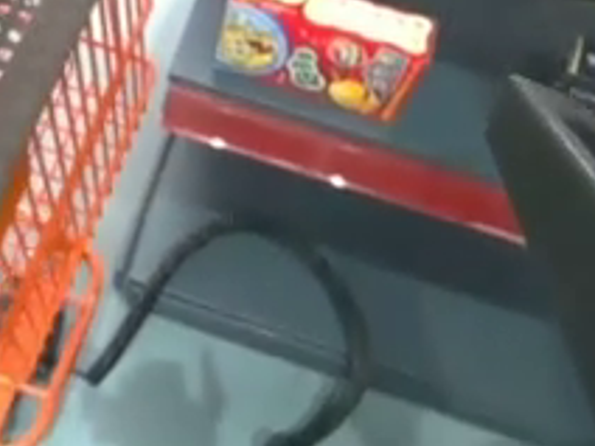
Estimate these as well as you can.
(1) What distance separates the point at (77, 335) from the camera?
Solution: It's roughly 943 millimetres from the lens.
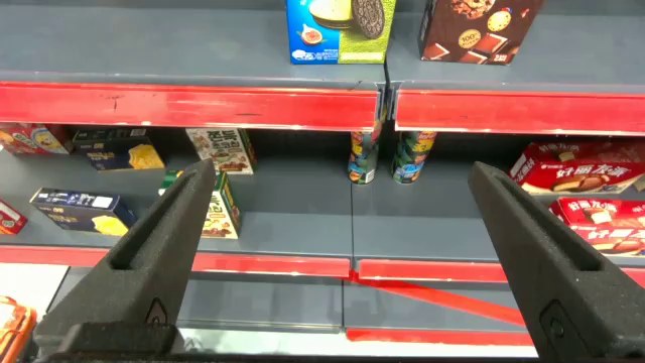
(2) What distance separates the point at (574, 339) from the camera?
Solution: It's roughly 75 millimetres from the lens.
